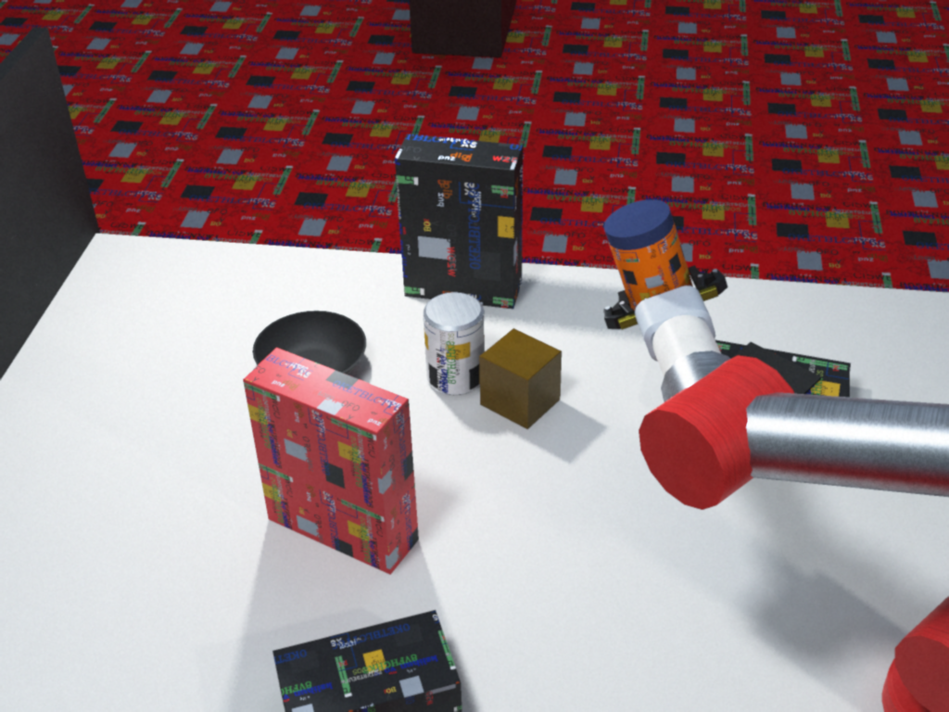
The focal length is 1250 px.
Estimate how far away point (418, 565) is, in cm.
134.8
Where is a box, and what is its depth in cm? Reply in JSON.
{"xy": [335, 458], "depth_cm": 126.4}
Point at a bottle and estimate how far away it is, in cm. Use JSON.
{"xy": [647, 249], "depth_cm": 118.9}
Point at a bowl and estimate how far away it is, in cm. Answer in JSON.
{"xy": [314, 339], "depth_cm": 163.0}
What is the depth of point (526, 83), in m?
3.71
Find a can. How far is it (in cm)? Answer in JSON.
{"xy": [453, 342], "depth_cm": 149.6}
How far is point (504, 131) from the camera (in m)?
3.50
